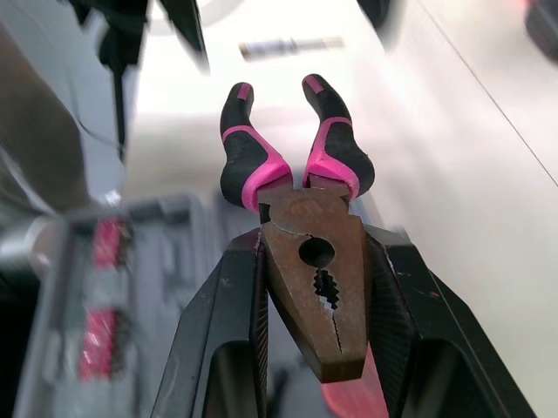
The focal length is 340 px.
How far is it from the surface at column 79, row 259 over to the surface at column 56, row 306 in cm? -> 4.1
farther from camera: the surface at column 234, row 245 or the surface at column 56, row 306? -> surface at column 56, row 306
How much distance separates the camera from the surface at column 79, row 259 in cm? -> 27.0
